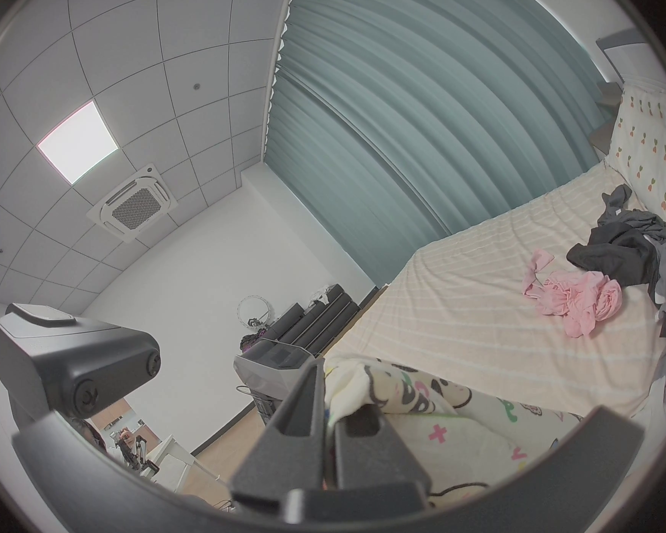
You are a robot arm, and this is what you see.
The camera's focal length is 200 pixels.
> How far away does point [223, 279] sit from the point where this was shot? Reply in plain English.
Looking through the camera, point [223, 279] is about 9.0 feet away.
> How far away does point [330, 312] sit from the point where this was shot? Reply in plain English.
Looking through the camera, point [330, 312] is about 9.2 feet away.
> How far away does point [324, 284] sit from the point where this was shot? Reply in plain English.
Looking through the camera, point [324, 284] is about 10.3 feet away.
> How far away does point [343, 85] sit from the point where this was shot? Reply in plain English.
Looking through the camera, point [343, 85] is about 4.3 feet away.
> How far away does point [215, 113] sit from the point where this was shot? Reply in plain English.
Looking through the camera, point [215, 113] is about 5.2 feet away.
> How far away does point [249, 170] sit from the point where this was shot? Reply in plain English.
Looking through the camera, point [249, 170] is about 9.6 feet away.
> Point [215, 113] from point [343, 85], distance? Reply in plain English.
The vector from point [215, 113] to point [343, 85] has a length of 4.7 feet.
